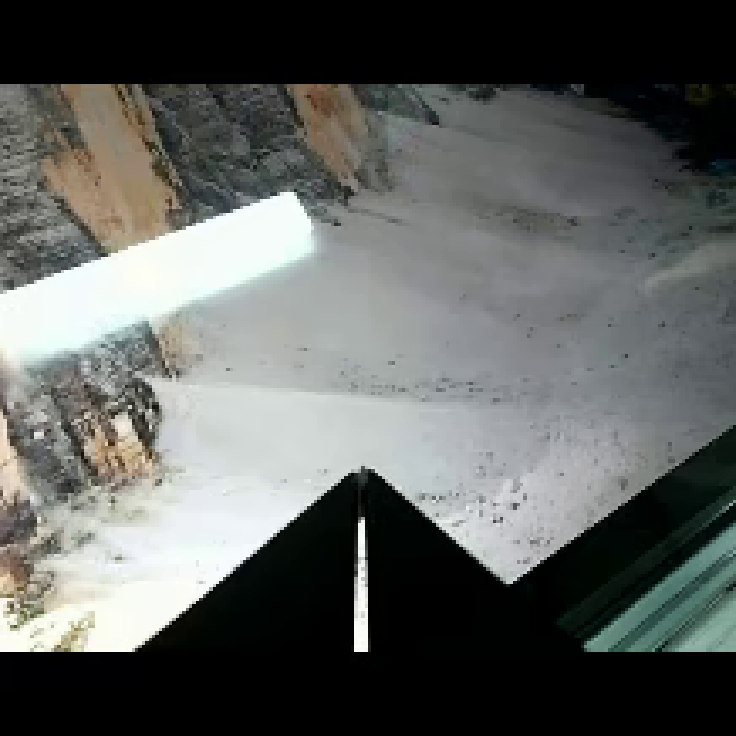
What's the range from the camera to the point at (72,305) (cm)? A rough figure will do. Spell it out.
Sixty-five centimetres
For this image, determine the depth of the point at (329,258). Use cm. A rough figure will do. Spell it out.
Seventy-four centimetres
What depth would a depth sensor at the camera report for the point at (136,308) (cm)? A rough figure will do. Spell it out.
Sixty-six centimetres
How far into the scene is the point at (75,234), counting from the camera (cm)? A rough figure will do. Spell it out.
Sixty-six centimetres
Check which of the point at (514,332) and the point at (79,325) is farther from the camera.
The point at (514,332)
